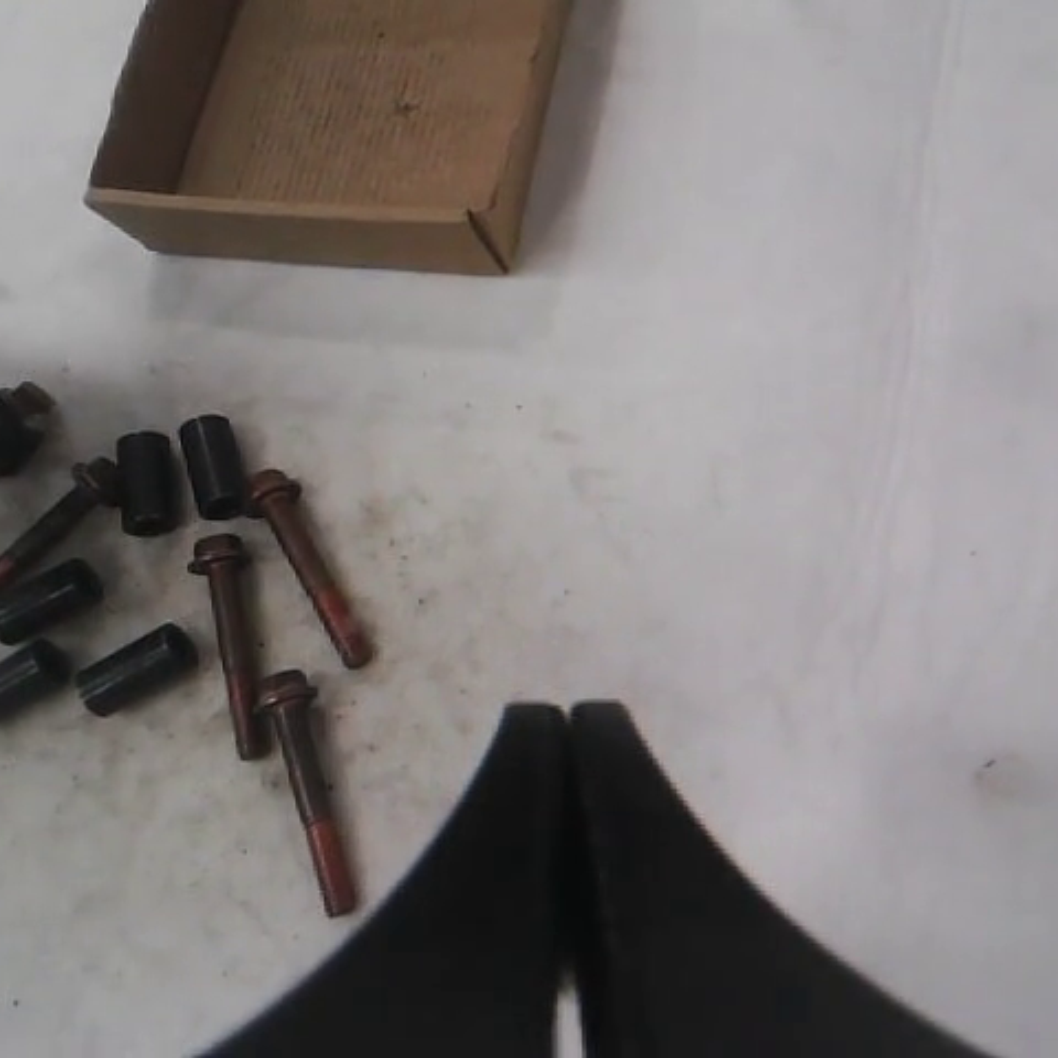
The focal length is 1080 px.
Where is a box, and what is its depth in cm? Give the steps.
Location: (360, 133)
Opposite edges: (112, 111), (538, 138)
Apparent size = sqrt((538 - 112)^2 + (138 - 111)^2) = 427 px
Actual size: about 16.3 cm
Depth = focal length * actual size / apparent size = 1080 * 16.3 / 427 = 41.2 cm
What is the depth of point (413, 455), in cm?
36.9
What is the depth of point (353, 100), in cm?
42.2
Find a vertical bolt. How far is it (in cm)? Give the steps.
Location: (287, 695)
Opposite edges: (281, 672), (331, 916)
Apparent size = sqrt((331 - 281)^2 + (916 - 672)^2) = 249 px
Actual size: about 7.4 cm
Depth = focal length * actual size / apparent size = 1080 * 7.4 / 249 = 32.1 cm
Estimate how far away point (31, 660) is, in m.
0.36
